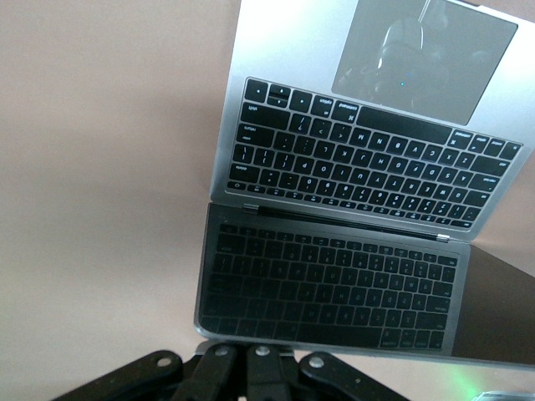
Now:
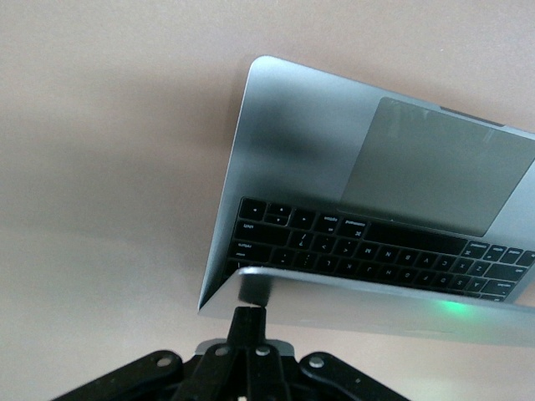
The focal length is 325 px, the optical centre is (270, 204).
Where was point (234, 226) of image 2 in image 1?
[240, 108]
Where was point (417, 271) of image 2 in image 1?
[407, 160]
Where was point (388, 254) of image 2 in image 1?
[379, 141]
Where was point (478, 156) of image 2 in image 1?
[457, 38]
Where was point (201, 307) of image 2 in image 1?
[211, 197]
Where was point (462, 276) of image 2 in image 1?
[450, 169]
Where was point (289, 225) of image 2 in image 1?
[289, 108]
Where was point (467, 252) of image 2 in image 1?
[453, 142]
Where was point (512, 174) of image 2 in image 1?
[489, 57]
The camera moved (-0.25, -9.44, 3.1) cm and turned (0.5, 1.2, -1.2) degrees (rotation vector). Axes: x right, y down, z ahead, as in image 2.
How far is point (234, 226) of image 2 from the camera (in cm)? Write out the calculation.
Same point in image 1: (240, 108)
Lens distortion: small
Without the rotation = (240, 108) rotated by (-0.5, -1.2, 1.2) degrees = (235, 110)
Shift in y = 110 - 226 = -116 px
Pixels from centre = 110 - 204 = -94 px
Depth = (focal length * move down - pixels from centre * move ahead) / shift = (325 * (-9.44) - (-94) * 3.1) / (-116) = (-3068 - (-291.4)) / (-116) = -2776.6 / (-116) = 23.9 cm
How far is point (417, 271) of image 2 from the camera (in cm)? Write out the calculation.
Same point in image 1: (407, 160)
Lens distortion: small
Without the rotation = (407, 160) rotated by (-0.5, -1.2, 1.2) degrees = (400, 166)
Shift in y = 166 - 271 = -105 px
Pixels from centre = 166 - 204 = -38 px
Depth = (focal length * move down - pixels from centre * move ahead) / shift = (325 * (-9.44) - (-38) * 3.1) / (-105) = (-3068 - (-117.8)) / (-105) = -2950.2 / (-105) = 28.1 cm
